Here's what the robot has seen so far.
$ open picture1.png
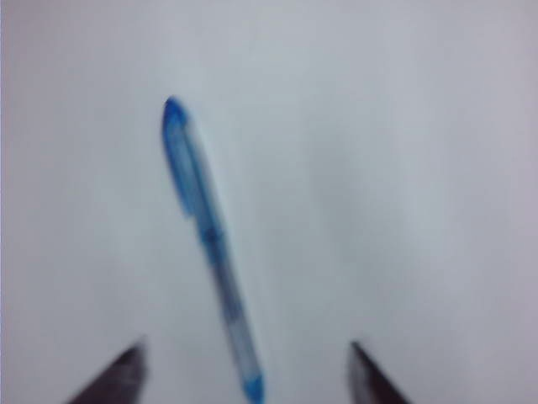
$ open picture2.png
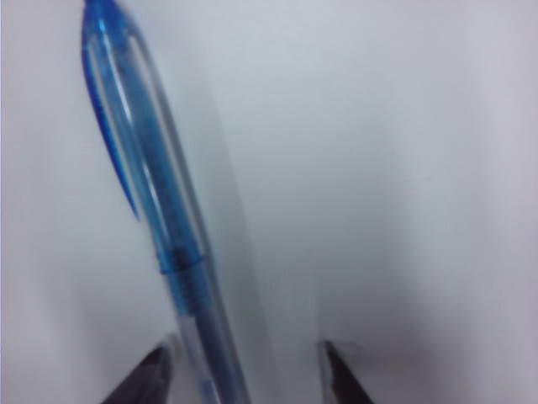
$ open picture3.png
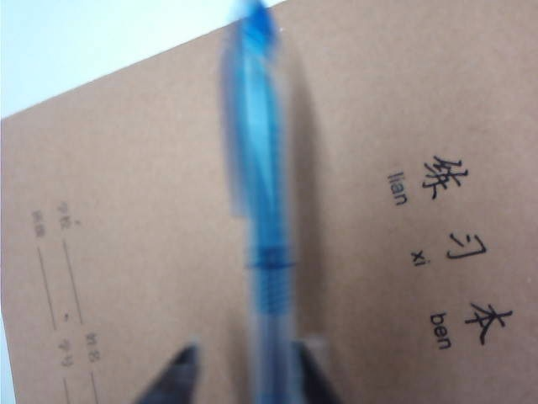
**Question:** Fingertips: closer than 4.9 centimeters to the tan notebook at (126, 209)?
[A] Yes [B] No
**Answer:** B

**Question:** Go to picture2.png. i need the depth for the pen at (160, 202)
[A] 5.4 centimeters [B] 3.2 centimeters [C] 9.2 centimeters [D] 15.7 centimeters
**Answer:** C

